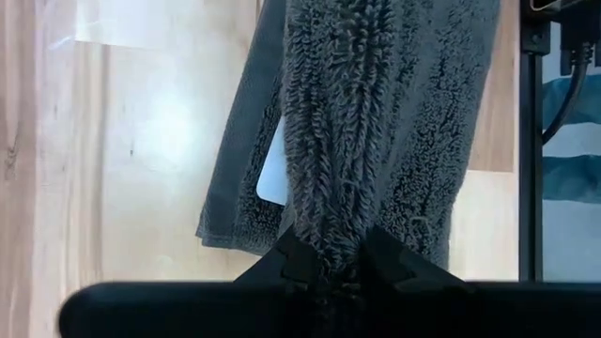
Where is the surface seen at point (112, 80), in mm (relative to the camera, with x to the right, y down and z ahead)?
(-110, -53, 173)

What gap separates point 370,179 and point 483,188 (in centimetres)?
16.5

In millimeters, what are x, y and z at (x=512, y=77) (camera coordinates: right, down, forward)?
(149, -67, 215)

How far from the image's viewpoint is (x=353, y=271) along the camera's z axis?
0.255ft

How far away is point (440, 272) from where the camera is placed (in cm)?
6.4

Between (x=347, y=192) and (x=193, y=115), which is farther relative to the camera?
(x=193, y=115)

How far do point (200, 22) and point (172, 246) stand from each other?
134mm

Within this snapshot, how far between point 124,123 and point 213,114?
0.051m

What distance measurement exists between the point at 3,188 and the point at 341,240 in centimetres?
18.6

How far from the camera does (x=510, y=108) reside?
21.4cm

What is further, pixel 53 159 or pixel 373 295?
pixel 53 159

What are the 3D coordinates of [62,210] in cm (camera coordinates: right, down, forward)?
(-13.2, 2.1, 16.5)

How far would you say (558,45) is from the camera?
211mm

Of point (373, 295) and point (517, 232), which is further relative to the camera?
point (517, 232)

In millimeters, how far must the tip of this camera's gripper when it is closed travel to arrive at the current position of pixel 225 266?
91

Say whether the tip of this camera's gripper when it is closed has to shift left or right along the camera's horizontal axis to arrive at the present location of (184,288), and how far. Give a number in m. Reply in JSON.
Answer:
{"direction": "left", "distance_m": 0.024}

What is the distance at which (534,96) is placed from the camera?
0.219m

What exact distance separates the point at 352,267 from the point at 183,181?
0.132m

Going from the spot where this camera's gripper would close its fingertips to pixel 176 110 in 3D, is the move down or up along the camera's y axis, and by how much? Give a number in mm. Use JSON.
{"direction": "up", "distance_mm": 56}

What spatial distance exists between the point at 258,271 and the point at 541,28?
265 millimetres

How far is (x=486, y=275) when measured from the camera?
0.695ft

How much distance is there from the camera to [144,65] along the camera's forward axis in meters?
0.177

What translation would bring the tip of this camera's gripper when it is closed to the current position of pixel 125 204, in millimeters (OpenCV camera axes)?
(-112, -1, 64)

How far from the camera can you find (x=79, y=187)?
16.8 cm

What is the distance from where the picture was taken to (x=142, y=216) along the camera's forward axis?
174mm
